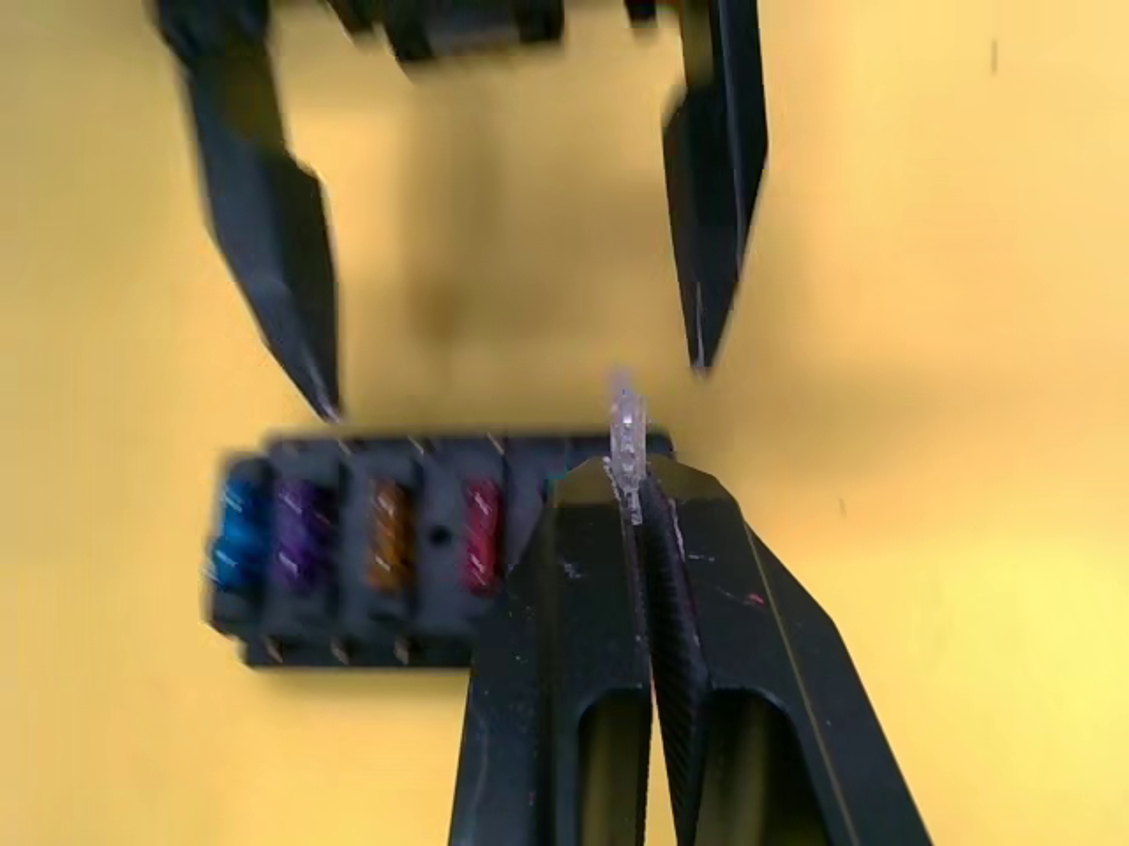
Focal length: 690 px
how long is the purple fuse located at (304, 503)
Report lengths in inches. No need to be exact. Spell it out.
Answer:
One inch
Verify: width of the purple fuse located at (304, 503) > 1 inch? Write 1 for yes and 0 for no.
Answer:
0
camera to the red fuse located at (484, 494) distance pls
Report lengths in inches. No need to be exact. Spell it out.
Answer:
Six inches
